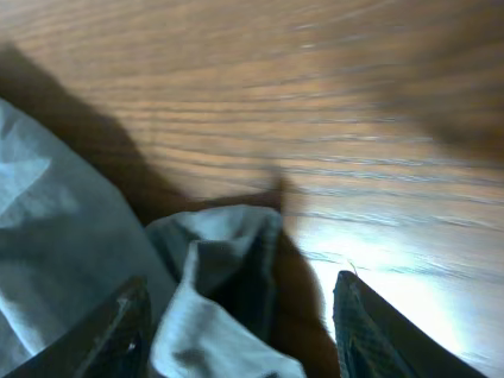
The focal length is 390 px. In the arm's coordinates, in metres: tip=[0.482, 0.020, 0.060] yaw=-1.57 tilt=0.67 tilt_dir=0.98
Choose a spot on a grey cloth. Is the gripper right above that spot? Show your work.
Grey cloth: at (30, 239)
Going straight down, the gripper lands at: (337, 239)
Error right in the image ≈ -0.135 m
Error up in the image ≈ -0.010 m
Image right, in the arm's axes = (cos(yaw), sin(yaw)) = (cos(-1.57), sin(-1.57)) = (0.001, -1.000)
Image up, in the arm's axes = (-sin(yaw), cos(yaw)) = (1.000, 0.001)
Move = error right × image right + error up × image up = -0.135 × (0.001, -1.000) + (-0.010) × (1.000, 0.001) = (-0.010, 0.135) m
Goal = tip + move = (0.482, 0.020) + (-0.010, 0.135) = (0.472, 0.155) m
Distance to move = √((-0.010)² + 0.135²) = 0.135 m
Lined up (within 0.02 m)? 0.135 ≥ 0.02, so no
